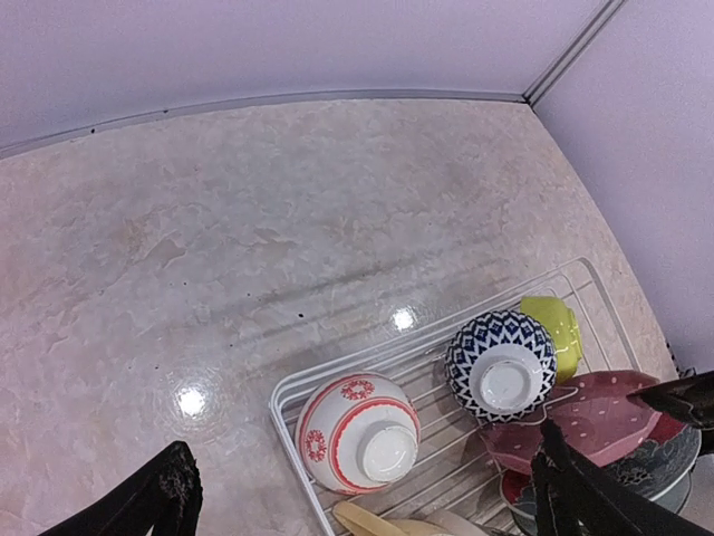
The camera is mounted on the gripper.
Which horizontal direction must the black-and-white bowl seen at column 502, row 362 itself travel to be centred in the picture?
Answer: left
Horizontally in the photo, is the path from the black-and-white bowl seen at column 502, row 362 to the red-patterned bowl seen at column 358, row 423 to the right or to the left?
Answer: left
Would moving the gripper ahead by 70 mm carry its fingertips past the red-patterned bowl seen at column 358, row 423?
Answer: no
